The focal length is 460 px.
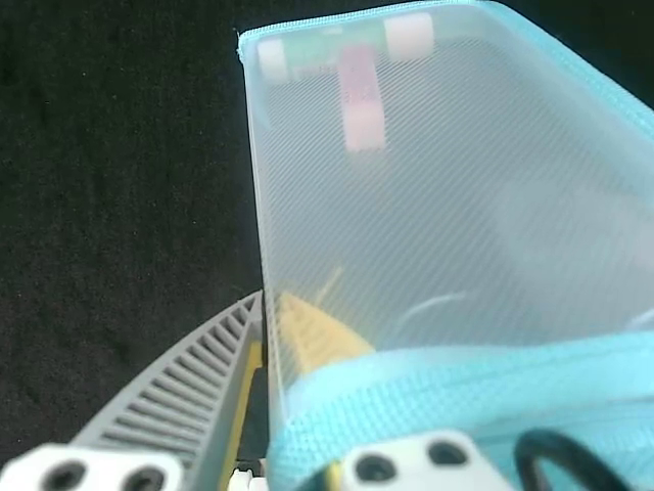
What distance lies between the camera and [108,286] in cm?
24.8

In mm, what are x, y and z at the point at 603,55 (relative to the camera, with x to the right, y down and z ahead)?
(134, -85, 217)

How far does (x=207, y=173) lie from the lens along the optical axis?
0.232m

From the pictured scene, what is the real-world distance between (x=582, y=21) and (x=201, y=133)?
0.185 meters

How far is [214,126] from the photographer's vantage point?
22.6cm

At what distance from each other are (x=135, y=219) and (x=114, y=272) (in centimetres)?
3.2

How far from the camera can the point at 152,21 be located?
0.698ft

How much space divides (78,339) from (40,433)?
69 mm

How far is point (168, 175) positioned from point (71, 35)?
7.5 centimetres

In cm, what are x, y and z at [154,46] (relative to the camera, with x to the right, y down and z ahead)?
(-7.5, -8.9, 21.6)

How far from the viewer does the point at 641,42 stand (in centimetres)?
21.6

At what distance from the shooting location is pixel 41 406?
0.268m

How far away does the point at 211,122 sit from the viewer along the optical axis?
0.225 metres

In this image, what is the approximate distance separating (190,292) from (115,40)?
12.7 cm

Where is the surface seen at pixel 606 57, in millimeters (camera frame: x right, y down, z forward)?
(135, -85, 217)

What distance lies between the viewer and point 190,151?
0.229m

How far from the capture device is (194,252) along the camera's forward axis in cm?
24.2
